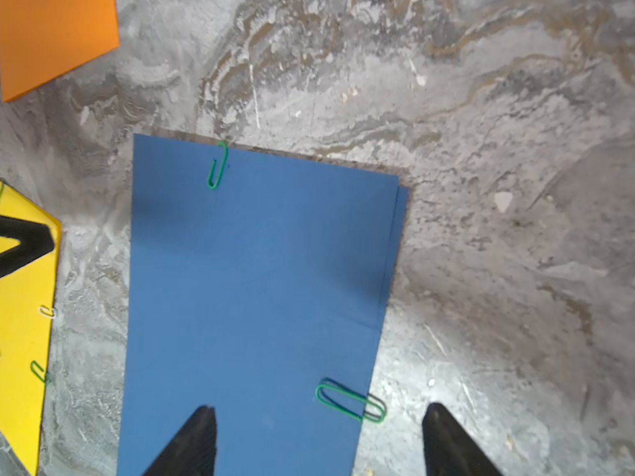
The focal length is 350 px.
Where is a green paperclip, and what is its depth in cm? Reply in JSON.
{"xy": [374, 416], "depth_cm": 13.7}
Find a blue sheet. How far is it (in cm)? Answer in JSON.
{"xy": [261, 262], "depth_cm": 15.8}
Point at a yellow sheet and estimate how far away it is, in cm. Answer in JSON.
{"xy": [4, 305], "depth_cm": 29.5}
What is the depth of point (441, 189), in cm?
11.9
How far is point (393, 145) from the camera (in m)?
0.13
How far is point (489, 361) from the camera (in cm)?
11.5
